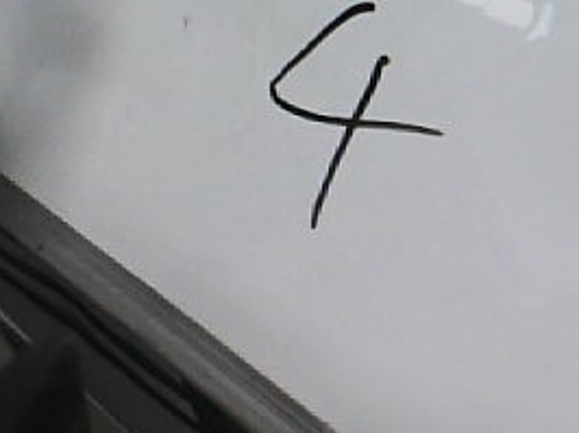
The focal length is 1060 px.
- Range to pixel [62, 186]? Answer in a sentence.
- Looking through the camera, pixel [62, 186] is about 46.4 centimeters away.
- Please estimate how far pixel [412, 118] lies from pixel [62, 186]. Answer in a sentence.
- Going straight from pixel [412, 118] to pixel [62, 186] covers 18.8 centimeters.
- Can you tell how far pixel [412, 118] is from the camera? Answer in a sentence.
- The estimated depth of pixel [412, 118] from the camera is 33.6 centimeters.
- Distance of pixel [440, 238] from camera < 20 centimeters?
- No.
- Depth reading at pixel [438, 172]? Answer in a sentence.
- From where the picture was taken, pixel [438, 172] is about 33.0 centimeters away.
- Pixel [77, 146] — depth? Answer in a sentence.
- Judging by eye, pixel [77, 146] is 45.6 centimeters from the camera.
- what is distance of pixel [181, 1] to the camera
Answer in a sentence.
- Measured from the camera, pixel [181, 1] is 40.6 centimeters away.
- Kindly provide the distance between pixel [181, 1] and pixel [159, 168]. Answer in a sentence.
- A string stretched from pixel [181, 1] to pixel [159, 168] would measure 6.6 centimeters.
